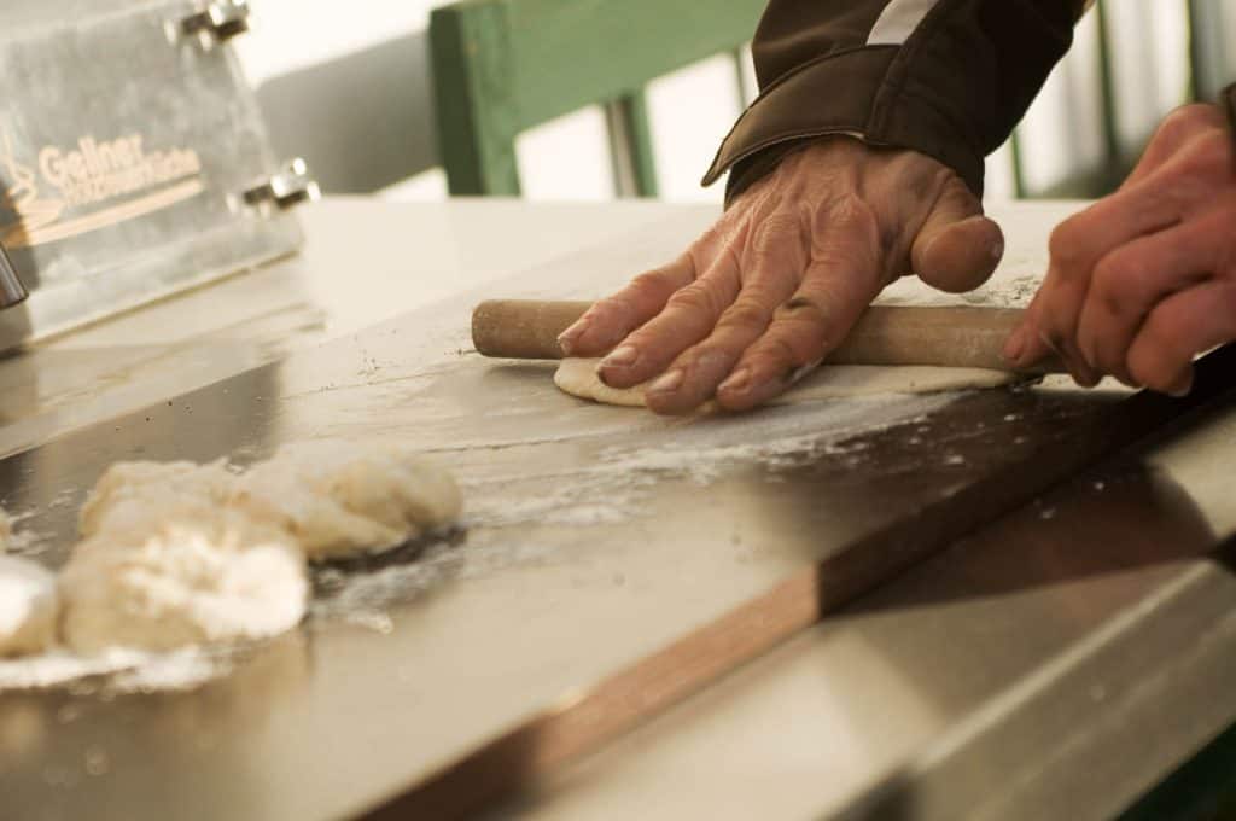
1. How wide do my fingers need to spread to hold the wooden rolling pin in centimeters? No need to be exact.
3 centimetres
2. Give an estimate of the overall length of the raw dough seen at (806, 389). Answer in centimeters. No need to be exact.
20 centimetres
3. the ball of dough seen at (181, 581) vs the jacket cuff, which is further away
The jacket cuff
4. Checking: how far is the raw dough seen at (806, 389) from the wooden rolling pin seen at (858, 349) in centimeters? No need to be exact.
3 centimetres
